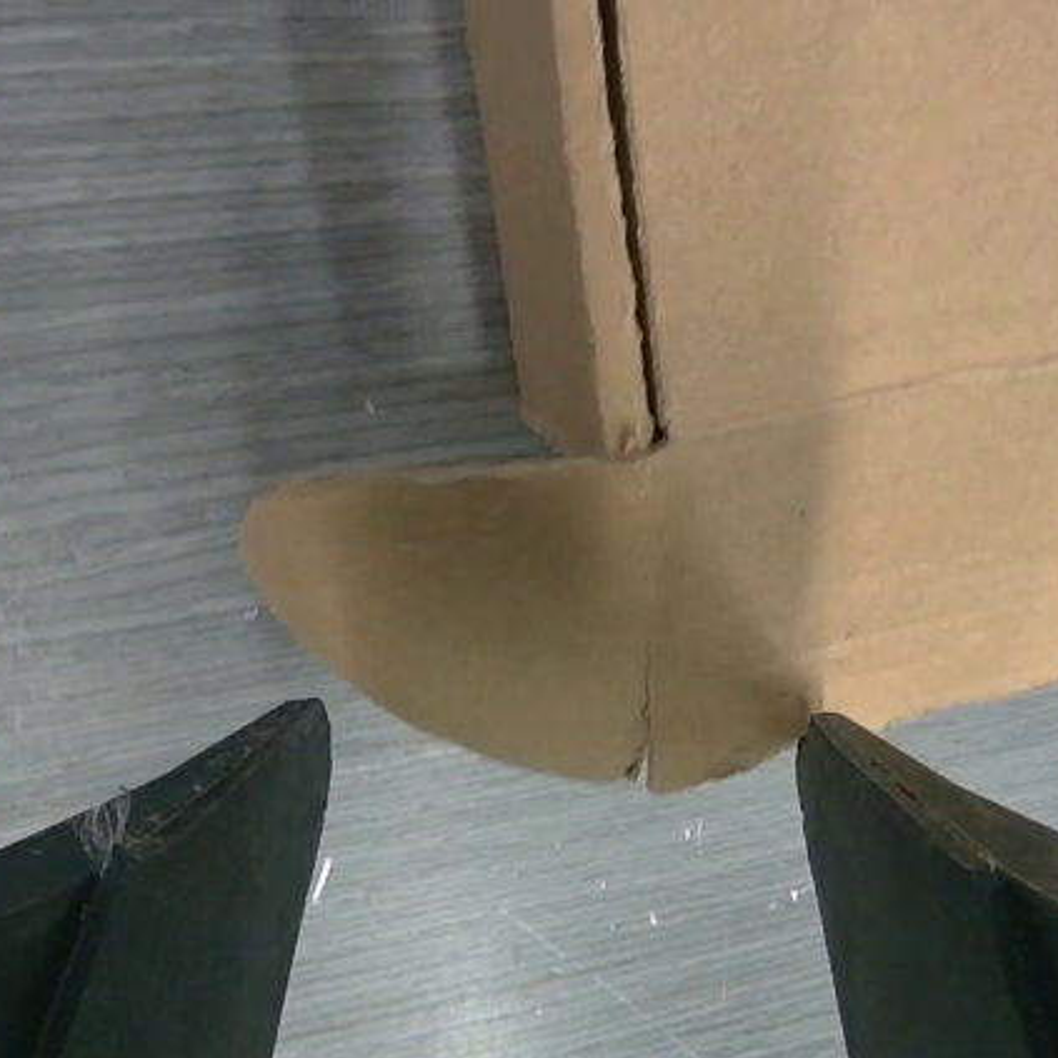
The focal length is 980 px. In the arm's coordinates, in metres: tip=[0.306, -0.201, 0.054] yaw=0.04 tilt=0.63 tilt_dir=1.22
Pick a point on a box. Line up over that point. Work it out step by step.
Box: at (944, 323)
Where the gripper would land: (554, 715)
Offset right in the image ≈ 0.043 m
Offset up in the image ≈ 0.058 m
Image right, in the arm's axes = (cos(yaw), sin(yaw)) = (cos(0.04), sin(0.04)) = (0.999, 0.040)
Image up, in the arm's axes = (-sin(yaw), cos(yaw)) = (-0.040, 0.999)
Move = offset right * image right + offset up * image up = 0.043 * (0.999, 0.040) + 0.058 * (-0.040, 0.999) = (0.041, 0.060) m
Target = tip + move = (0.306, -0.201) + (0.041, 0.060) = (0.347, -0.141) m
Length of the move = sqrt(0.041^2 + 0.060^2) = 0.073 m
Lined up before the move (within 0.02 m)? 0.073 >= 0.02, so no
